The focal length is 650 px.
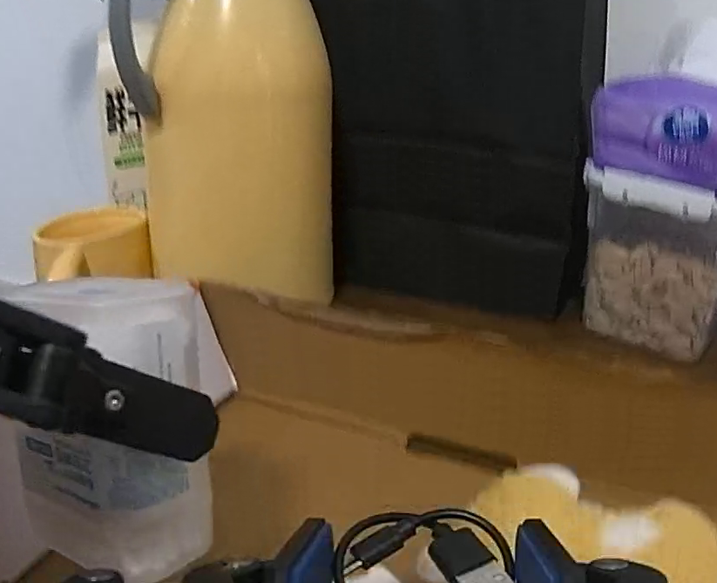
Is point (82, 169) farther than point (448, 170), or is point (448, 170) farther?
point (82, 169)

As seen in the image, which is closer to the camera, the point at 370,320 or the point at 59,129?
the point at 370,320

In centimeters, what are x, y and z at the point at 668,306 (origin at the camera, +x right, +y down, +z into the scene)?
(21.3, 0.6, 41.3)

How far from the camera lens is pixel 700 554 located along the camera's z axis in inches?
6.73

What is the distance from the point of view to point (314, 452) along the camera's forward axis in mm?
323

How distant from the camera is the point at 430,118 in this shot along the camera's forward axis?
1.602 ft

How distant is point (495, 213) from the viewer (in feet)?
1.569

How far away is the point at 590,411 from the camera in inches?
11.03

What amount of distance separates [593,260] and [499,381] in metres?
0.190

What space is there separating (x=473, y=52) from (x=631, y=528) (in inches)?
14.55

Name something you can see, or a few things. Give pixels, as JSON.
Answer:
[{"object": "cable", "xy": [423, 571]}]

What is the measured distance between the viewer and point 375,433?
33.7cm

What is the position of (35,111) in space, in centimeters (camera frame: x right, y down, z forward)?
(-49.0, -28.3, 87.2)

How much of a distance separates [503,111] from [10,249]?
0.895 m

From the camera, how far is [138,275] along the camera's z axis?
0.475 m

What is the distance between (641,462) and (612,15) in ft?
1.283

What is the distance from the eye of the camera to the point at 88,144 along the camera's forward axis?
83.4 cm

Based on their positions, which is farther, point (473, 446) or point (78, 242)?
point (78, 242)
